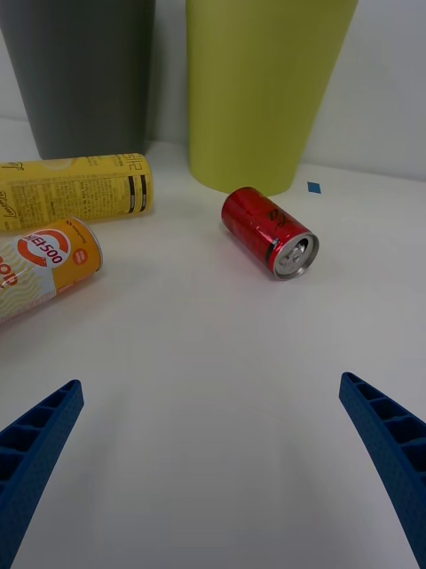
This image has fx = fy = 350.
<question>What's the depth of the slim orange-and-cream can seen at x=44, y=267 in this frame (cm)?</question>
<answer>25.4 centimeters</answer>
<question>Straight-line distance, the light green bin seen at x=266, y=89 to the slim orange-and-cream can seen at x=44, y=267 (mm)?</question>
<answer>304 millimeters</answer>
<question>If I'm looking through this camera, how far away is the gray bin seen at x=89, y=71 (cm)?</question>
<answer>40.6 centimeters</answer>
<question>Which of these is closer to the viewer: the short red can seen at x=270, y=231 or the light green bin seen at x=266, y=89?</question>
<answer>the short red can</answer>
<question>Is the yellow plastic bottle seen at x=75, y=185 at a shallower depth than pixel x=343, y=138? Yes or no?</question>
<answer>yes</answer>
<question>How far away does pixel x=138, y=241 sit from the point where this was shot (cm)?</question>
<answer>36.7 centimeters</answer>
